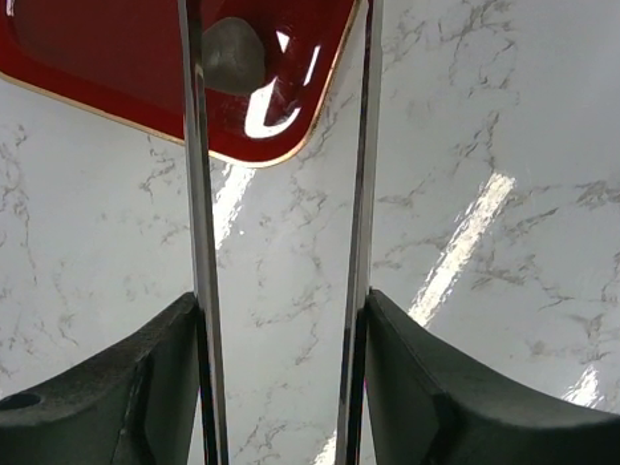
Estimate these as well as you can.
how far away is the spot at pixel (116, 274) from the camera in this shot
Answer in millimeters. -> 282 millimeters
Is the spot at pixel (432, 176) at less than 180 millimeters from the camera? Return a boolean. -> false
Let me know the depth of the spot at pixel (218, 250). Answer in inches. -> 10.7 inches
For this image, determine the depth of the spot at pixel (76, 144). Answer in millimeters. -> 259 millimeters
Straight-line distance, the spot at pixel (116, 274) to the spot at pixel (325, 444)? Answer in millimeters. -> 157 millimeters
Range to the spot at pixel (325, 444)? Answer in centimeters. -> 30.6 centimeters
